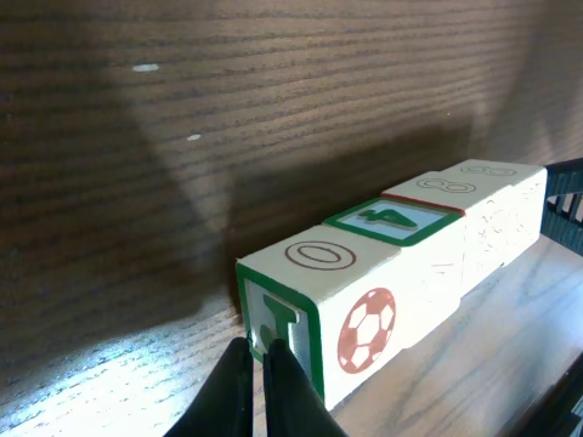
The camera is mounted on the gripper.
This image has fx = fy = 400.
camera depth of the surface at (129,327):
9 centimeters
more distant of the surface at (192,198) / the surface at (0,88):
the surface at (192,198)
the surface at (129,327) / the surface at (192,198) distance:
3 centimeters
measured depth of the surface at (539,77):
20 centimeters
Distance (the surface at (109,236), the surface at (539,77)):
21 centimeters
distance from camera to the surface at (109,236):
8 centimeters
dist the surface at (321,130) to the surface at (167,192):
5 centimeters
depth at the surface at (321,130):
11 centimeters
